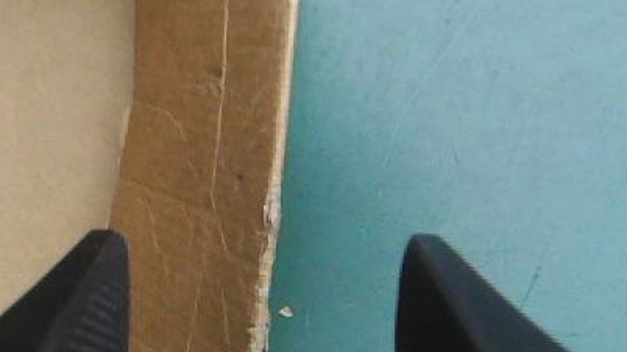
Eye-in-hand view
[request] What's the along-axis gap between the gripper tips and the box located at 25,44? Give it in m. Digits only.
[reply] 0.19
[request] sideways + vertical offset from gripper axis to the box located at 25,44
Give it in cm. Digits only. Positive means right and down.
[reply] -9, 2
